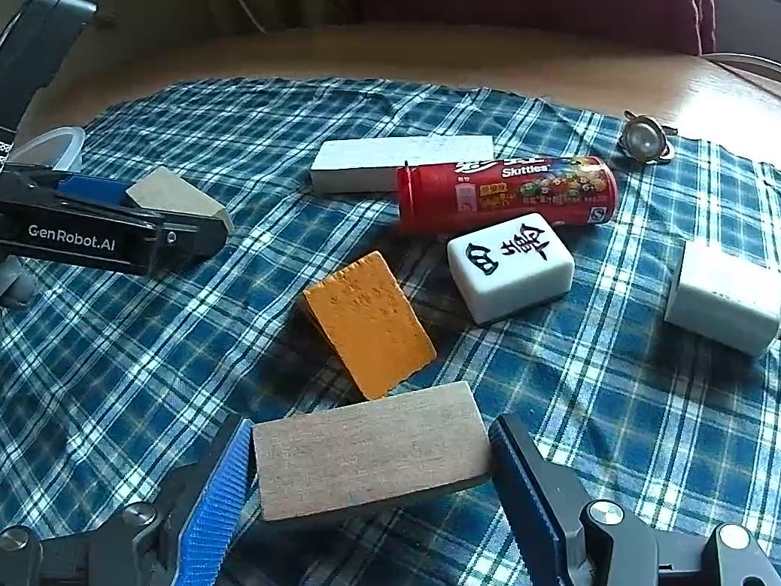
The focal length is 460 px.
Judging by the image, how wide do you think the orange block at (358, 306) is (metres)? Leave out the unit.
0.029

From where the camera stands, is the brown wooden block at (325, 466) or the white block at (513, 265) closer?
brown wooden block

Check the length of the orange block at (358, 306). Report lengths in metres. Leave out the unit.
0.042

